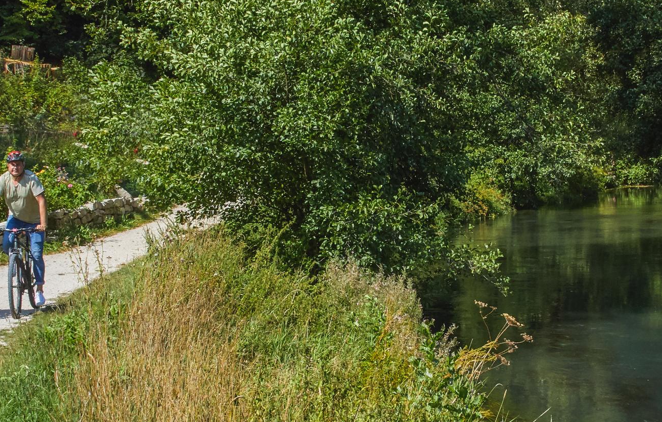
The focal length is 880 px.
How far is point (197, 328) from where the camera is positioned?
24.8 feet

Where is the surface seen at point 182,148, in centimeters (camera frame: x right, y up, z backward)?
(-211, 89, -1231)

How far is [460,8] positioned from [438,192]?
3.37 m

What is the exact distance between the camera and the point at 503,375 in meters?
13.7

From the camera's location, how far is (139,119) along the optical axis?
1419 centimetres

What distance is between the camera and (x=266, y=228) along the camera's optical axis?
13.0 meters

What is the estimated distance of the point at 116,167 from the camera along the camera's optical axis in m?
14.9

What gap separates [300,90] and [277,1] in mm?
1449

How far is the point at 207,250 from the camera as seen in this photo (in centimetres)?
1031

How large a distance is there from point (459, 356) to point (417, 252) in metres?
5.44

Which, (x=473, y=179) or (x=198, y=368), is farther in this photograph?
(x=473, y=179)

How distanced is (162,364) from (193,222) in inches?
352

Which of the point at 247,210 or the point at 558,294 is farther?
the point at 558,294

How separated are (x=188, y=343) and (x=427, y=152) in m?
8.59

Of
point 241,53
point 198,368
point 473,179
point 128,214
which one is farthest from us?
point 473,179

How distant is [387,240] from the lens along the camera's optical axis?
1270cm

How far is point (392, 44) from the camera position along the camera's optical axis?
12.8 metres

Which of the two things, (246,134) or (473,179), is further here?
(473,179)

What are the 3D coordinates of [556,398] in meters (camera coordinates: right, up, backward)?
(3.20, -2.67, -12.67)

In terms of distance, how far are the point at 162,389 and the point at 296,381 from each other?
1.06 m

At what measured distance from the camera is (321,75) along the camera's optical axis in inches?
467

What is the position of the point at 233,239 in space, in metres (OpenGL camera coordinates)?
(-1.35, -0.39, -12.08)

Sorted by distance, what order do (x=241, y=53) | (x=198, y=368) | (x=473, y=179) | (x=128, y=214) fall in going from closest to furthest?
(x=198, y=368) < (x=241, y=53) < (x=128, y=214) < (x=473, y=179)
